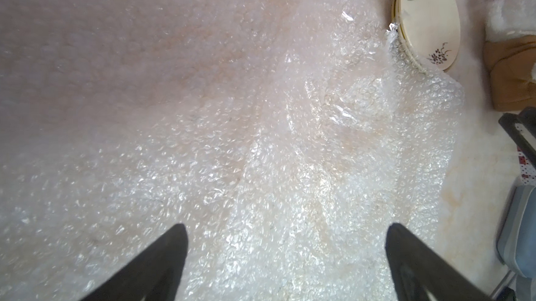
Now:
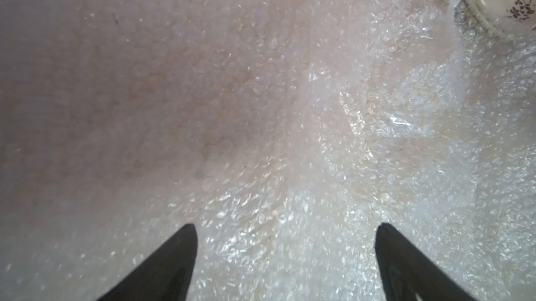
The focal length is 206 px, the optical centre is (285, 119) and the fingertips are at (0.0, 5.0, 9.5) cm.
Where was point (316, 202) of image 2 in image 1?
[277, 155]
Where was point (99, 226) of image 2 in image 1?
[116, 132]
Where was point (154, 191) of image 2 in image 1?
[161, 117]
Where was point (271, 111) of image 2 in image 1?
[254, 83]
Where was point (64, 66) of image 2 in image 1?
[112, 15]
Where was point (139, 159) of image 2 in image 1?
[154, 93]
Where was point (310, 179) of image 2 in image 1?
[276, 137]
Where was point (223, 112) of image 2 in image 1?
[219, 76]
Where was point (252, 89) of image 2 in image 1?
[243, 64]
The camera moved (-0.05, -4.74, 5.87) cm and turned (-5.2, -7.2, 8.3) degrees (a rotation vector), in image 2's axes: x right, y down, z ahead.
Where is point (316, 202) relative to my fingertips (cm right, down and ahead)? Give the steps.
Same point in image 1: (277, 155)
Lens distortion: small
Without the rotation = (277, 155) rotated by (5.2, 7.2, -8.3) degrees = (307, 135)
Shift in y = 135 - 202 = -67 px
Pixels from centre = 135 - 119 = 16 px
Depth = (focal length · move down - pixels from centre · move ahead) / shift = (206 · (-4.74) - 16 · 5.87) / (-67) = (-976.44 - 93.92) / (-67) = -1070.36 / (-67) = 16.0 cm
Right of the camera ≈ 2.4 cm
Down from the camera ≈ 6.1 cm
From the fingertips = (right, down, depth) - fingertips = (2.4, 6.1, 16.0) - (0.0, 5.0, 9.5) = (2.4, 1.1, 6.5) cm
Between the fingers? no
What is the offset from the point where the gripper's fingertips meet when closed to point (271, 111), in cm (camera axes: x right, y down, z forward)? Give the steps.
Same point in image 1: (254, 83)
Lens distortion: small
Without the rotation = (254, 83) rotated by (5.2, 7.2, -8.3) degrees = (273, 67)
Shift in y = 67 - 111 = -44 px
Pixels from centre = 67 - 119 = -52 px
Depth = (focal length · move down - pixels from centre · move ahead) / shift = (206 · (-4.74) - (-52) · 5.87) / (-44) = (-976.44 - (-305.24)) / (-44) = -671.2 / (-44) = 15.3 cm
Right of the camera = (x - centre x) · depth / focal length = (271 - 285) · 15.3 / 206 = -1.0 cm
Down from the camera = (y - centre y) · depth / focal length = (111 - 119) · 15.3 / 206 = -0.6 cm
From the fingertips = (right, down, depth) - fingertips = (-1.0, -0.6, 15.3) - (0.0, 5.0, 9.5) = (-1.0, -5.6, 5.8) cm
Between the fingers? no
